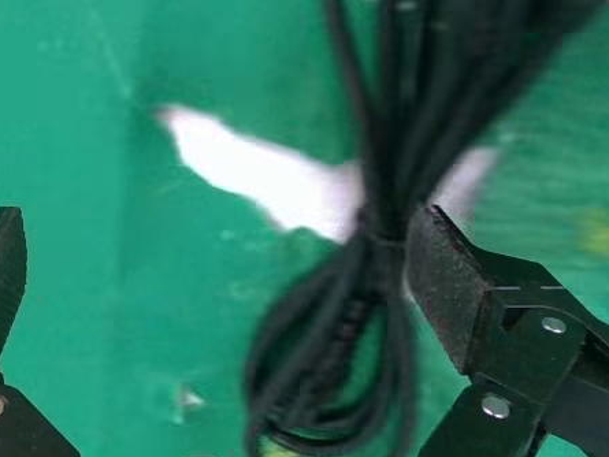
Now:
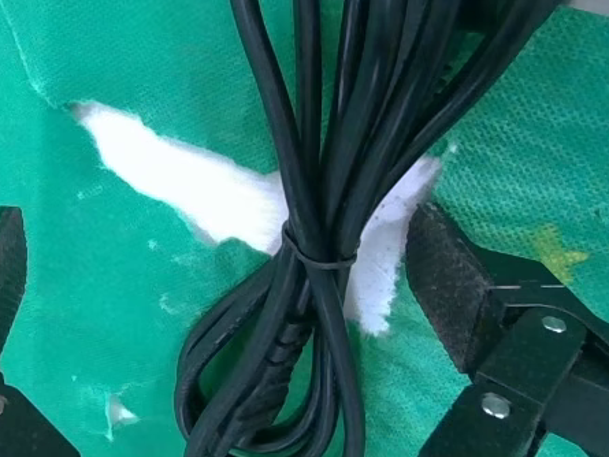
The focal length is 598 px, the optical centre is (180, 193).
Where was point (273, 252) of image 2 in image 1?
[339, 238]
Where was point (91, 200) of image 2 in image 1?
[168, 195]
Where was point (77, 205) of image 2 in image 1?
[154, 200]
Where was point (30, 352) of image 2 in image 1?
[101, 340]
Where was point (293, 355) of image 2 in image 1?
[357, 334]
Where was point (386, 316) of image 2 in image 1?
hidden
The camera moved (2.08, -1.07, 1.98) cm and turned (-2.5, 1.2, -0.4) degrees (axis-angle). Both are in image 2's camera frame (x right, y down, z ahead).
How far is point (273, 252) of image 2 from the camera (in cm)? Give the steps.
Same point in image 1: (339, 238)
Lens distortion: small
Corrected for the turn = (339, 238) rotated by (2.5, -1.2, 0.4) degrees = (325, 213)
Shift in x = 325 − 273 = 52 px
Pixels from centre = 325 − 180 = 145 px
Depth = (focal length × move right − pixels from centre × move ahead) / shift = (598 × 2.08 − 145 × 1.98) / 52 = (1243.84 − 287.1) / 52 = 956.74 / 52 = 18.4 cm
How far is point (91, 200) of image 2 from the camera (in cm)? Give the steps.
Same point in image 1: (168, 195)
Lens distortion: small
Corrected for the turn = (168, 195) rotated by (2.5, -1.2, 0.4) degrees = (156, 169)
Shift in x = 156 − 91 = 65 px
Pixels from centre = 156 − 180 = -24 px
Depth = (focal length × move right − pixels from centre × move ahead) / shift = (598 × 2.08 − (-24) × 1.98) / 65 = (1243.84 − (-47.52)) / 65 = 1291.36 / 65 = 19.9 cm
